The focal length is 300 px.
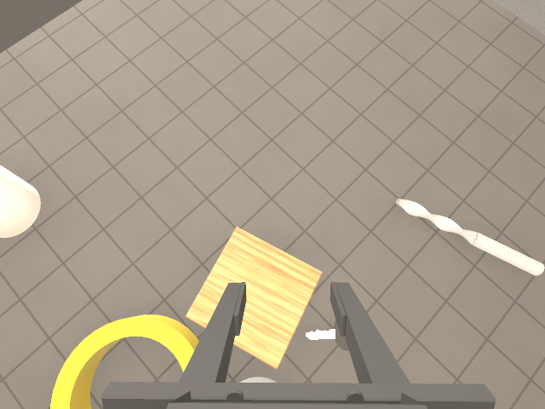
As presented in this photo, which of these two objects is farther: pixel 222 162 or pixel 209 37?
pixel 209 37

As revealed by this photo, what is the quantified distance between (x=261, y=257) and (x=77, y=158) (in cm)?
20.0

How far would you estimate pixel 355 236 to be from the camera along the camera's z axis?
0.26 meters

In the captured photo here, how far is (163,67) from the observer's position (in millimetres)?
298

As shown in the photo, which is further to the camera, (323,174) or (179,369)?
(323,174)

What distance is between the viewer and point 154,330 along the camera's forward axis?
0.21 meters

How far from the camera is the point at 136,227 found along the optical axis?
0.26 meters

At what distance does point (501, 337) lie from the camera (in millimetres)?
237

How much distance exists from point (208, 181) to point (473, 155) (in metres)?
0.24

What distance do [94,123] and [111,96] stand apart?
31 mm

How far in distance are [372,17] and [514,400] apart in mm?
362

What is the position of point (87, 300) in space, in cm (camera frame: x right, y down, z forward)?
(-14.6, 7.5, 23.9)

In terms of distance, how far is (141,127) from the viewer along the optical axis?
0.918 feet

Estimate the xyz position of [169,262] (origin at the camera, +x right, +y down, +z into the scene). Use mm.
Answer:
(-85, 47, 248)

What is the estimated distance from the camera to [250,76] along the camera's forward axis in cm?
29.7

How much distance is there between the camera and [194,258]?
249 mm

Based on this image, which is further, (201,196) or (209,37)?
(209,37)
